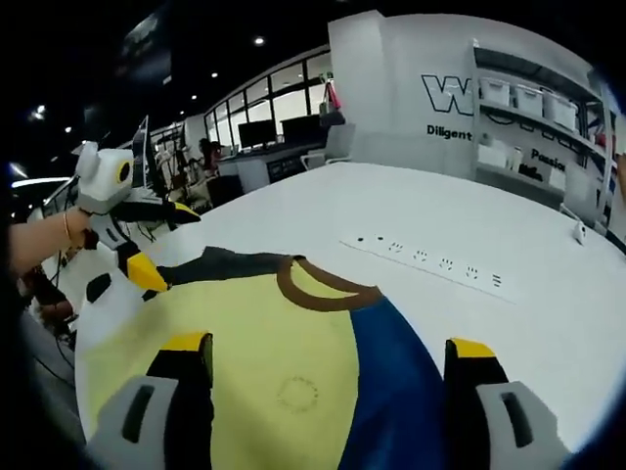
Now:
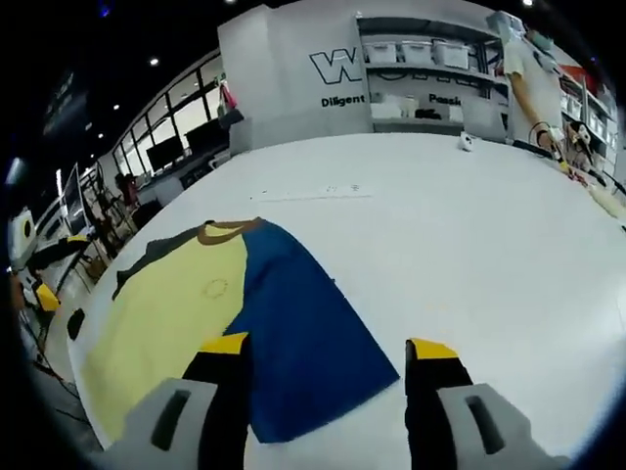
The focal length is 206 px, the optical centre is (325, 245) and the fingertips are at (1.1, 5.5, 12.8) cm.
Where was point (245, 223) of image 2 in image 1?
[355, 291]
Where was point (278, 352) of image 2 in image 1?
out of view
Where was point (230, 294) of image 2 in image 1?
[322, 420]
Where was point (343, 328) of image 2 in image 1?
out of view
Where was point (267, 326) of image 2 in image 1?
out of view
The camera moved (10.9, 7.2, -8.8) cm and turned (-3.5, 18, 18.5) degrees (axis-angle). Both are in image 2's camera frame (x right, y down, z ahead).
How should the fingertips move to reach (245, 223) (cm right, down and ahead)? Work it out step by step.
In image 1: (355, 291)
Lens distortion: too large to triangulate
Depth ≈ 33.2 cm
Right of the camera ≈ -13.5 cm
Down from the camera ≈ -3.7 cm
Offset = (right, down, depth) − fingertips = (-13.5, -3.7, 33.2) − (1.1, 5.5, 12.8) = (-14.6, -9.2, 20.4) cm
Would the fingertips close on that exact spot? no
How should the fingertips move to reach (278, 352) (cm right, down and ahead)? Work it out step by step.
In image 1: out of view, so can't triangulate
Depth ≈ 14.8 cm
Right of the camera ≈ -3.8 cm
Down from the camera ≈ 8.6 cm
Offset = (right, down, depth) − fingertips = (-3.8, 8.6, 14.8) − (1.1, 5.5, 12.8) = (-4.9, 3.1, 2.0) cm
Would the fingertips close on that exact spot? no
